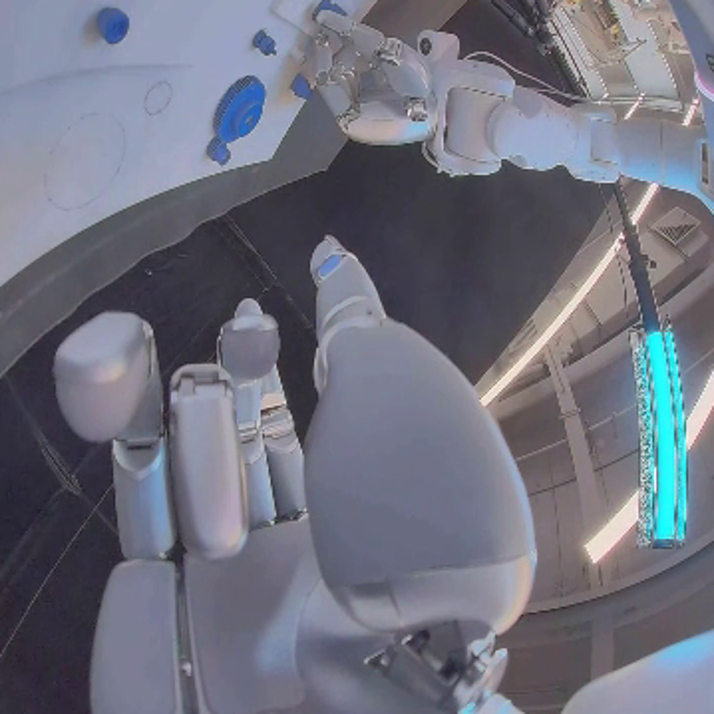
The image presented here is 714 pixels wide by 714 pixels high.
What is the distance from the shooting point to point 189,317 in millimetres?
649

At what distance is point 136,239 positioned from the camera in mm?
212

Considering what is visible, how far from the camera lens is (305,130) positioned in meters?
0.397

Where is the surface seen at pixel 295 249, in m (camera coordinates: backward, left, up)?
(-0.825, 0.195, 0.280)

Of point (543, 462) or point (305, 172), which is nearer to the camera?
point (305, 172)

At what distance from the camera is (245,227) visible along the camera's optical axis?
75.8 cm

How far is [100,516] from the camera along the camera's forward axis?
41.0 centimetres

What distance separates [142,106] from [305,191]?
70.2 centimetres

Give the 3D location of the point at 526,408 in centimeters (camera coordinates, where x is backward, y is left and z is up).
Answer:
(-247.5, -175.4, -41.7)

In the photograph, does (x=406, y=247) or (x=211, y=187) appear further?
(x=406, y=247)

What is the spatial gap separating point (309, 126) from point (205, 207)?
221 mm

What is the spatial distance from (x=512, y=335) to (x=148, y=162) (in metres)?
1.350

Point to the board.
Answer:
(54,100)

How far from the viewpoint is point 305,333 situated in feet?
2.991

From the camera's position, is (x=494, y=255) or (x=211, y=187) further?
(x=494, y=255)

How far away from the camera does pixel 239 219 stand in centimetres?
74.3

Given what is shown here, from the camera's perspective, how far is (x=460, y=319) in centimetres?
107.5

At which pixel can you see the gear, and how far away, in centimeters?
(237, 104), 18.7 centimeters

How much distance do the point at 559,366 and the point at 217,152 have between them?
283.6 centimetres
